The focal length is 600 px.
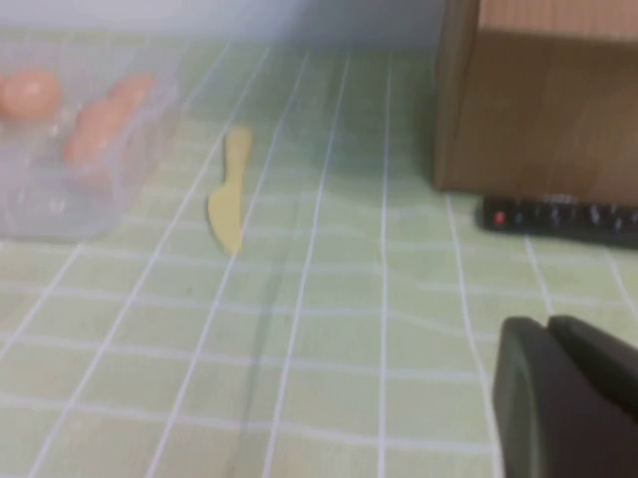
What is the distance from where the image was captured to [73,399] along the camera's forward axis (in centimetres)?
28.0

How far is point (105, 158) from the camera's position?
0.355 metres

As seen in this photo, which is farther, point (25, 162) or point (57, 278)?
point (25, 162)

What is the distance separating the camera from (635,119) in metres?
0.370

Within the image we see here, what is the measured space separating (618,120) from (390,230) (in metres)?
0.154

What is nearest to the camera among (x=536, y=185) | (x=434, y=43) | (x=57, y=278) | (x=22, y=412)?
(x=22, y=412)

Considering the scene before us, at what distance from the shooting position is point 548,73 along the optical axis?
0.362 meters

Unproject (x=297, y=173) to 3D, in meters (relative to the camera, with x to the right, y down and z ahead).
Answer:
(-0.010, -0.055, 0.456)

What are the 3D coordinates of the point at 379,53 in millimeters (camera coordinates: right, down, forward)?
(77, -219, 686)

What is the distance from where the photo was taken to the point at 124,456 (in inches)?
10.07

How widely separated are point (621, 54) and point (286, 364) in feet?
0.839

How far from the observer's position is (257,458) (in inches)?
10.05

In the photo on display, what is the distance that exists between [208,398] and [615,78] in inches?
11.47

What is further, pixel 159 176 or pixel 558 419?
pixel 159 176

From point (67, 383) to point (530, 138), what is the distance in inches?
12.25

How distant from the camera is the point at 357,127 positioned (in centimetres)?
52.6

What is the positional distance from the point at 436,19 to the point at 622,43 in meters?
0.364

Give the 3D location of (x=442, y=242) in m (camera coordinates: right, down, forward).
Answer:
(0.084, -0.002, 0.386)

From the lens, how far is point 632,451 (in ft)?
0.225

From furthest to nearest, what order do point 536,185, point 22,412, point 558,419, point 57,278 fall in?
point 536,185
point 57,278
point 22,412
point 558,419

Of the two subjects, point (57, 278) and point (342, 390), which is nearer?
point (342, 390)

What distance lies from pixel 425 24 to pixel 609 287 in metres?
0.428

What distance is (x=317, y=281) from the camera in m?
0.351
